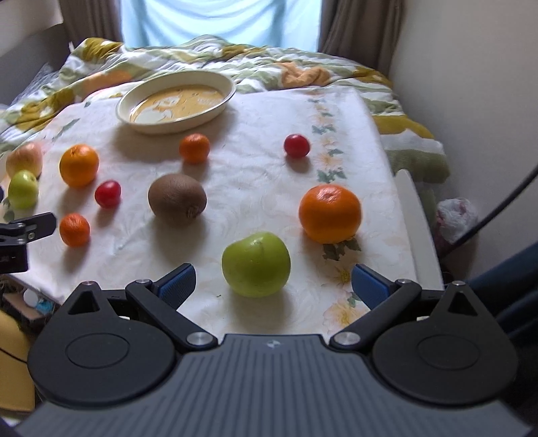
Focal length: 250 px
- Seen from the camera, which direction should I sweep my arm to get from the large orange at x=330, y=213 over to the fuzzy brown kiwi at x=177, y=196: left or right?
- left
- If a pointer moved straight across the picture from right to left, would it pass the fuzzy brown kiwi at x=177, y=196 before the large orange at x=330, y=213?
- no
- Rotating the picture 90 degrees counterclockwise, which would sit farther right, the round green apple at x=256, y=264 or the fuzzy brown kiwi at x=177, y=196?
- the round green apple
